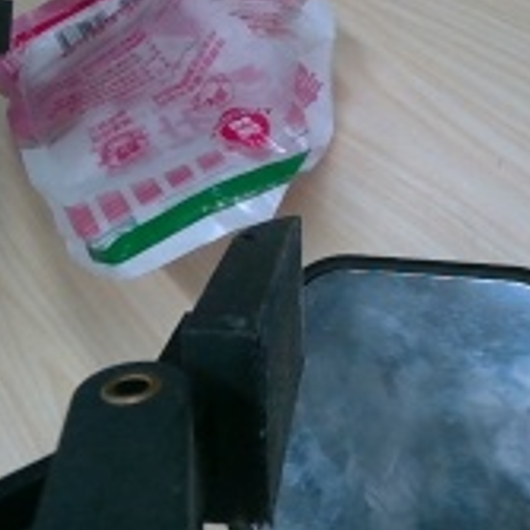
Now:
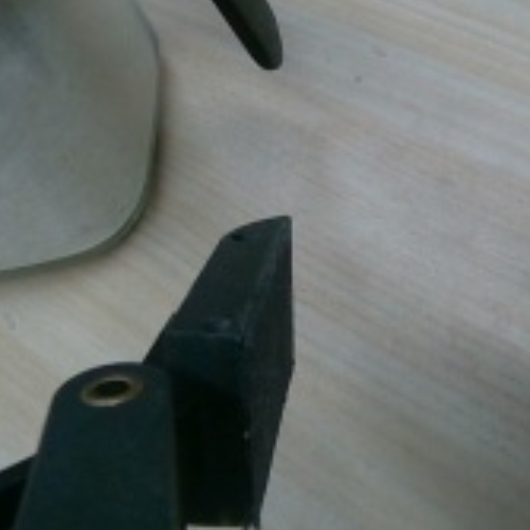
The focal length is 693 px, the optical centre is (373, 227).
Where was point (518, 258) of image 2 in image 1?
out of view
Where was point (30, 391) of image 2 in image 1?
out of view
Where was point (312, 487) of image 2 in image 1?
out of view
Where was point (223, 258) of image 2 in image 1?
on the gripper
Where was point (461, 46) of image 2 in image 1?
out of view
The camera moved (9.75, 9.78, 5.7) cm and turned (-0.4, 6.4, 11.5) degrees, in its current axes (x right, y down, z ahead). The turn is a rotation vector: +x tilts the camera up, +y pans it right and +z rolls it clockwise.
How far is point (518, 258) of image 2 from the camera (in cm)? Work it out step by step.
Same point in image 1: out of view, so can't triangulate
Depth by eye: about 13.4 cm
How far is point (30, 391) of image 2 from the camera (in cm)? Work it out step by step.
Same point in image 1: out of view, so can't triangulate
Depth by eye: about 13.6 cm
